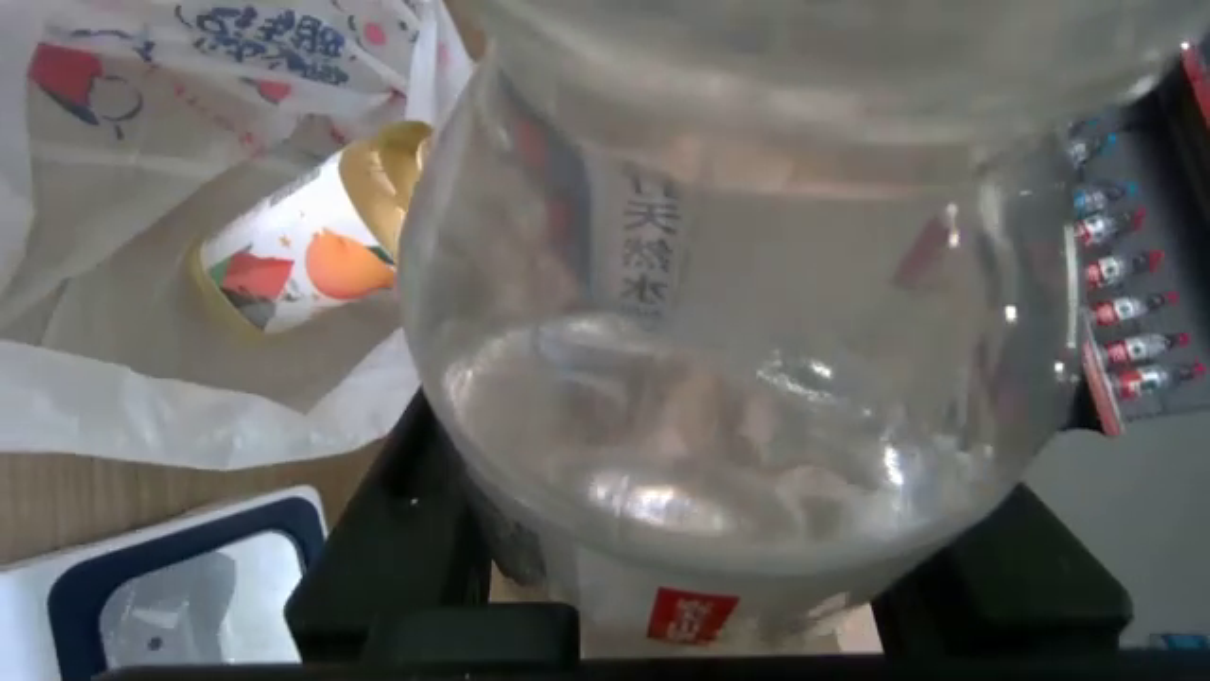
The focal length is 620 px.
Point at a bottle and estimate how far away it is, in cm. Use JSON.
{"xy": [299, 256], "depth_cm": 28.1}
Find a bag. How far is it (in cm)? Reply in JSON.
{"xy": [178, 104], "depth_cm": 32.2}
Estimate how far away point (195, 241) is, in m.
0.314
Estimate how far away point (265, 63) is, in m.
0.335
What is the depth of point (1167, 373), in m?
1.309
